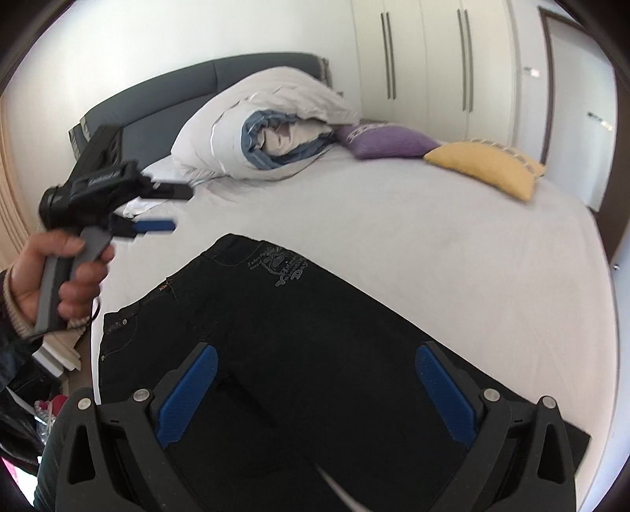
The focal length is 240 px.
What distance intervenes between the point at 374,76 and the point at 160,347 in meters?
2.42

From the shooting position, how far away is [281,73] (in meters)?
0.78

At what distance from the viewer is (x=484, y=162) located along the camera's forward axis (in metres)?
0.58

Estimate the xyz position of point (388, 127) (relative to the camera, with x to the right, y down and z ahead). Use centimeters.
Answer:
(30.6, -57.2, 81.8)

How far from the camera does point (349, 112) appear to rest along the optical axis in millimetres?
972

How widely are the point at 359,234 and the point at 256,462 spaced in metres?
0.43

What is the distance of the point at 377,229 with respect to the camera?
48.1 cm

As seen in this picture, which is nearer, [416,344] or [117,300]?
[416,344]

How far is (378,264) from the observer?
1.344 ft

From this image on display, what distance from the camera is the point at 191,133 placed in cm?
64.6

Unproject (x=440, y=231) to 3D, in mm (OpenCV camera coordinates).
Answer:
(263, -77, 442)

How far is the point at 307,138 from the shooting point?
809mm

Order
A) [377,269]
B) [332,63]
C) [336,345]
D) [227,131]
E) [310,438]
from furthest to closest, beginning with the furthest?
1. [332,63]
2. [227,131]
3. [377,269]
4. [336,345]
5. [310,438]

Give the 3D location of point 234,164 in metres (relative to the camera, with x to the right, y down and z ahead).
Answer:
(-0.238, -0.318, 0.663)

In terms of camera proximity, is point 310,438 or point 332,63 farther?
point 332,63

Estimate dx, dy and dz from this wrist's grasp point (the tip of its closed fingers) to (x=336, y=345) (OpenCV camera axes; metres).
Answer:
(0.029, 0.056, 0.151)

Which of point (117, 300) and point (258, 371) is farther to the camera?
point (117, 300)

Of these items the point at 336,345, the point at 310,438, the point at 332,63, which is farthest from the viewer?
the point at 332,63

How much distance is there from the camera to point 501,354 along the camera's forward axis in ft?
0.79

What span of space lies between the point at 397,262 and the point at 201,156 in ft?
2.27

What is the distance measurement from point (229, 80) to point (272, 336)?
143.3cm

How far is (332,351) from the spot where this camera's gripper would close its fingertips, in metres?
0.16

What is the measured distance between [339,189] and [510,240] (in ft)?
1.49

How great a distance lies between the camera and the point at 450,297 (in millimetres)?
327

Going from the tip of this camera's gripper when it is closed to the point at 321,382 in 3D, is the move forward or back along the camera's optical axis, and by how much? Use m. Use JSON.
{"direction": "forward", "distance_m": 0.115}

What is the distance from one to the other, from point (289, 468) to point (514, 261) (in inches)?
19.37

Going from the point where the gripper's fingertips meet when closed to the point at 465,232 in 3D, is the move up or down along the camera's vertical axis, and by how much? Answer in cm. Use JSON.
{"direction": "up", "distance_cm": 11.1}
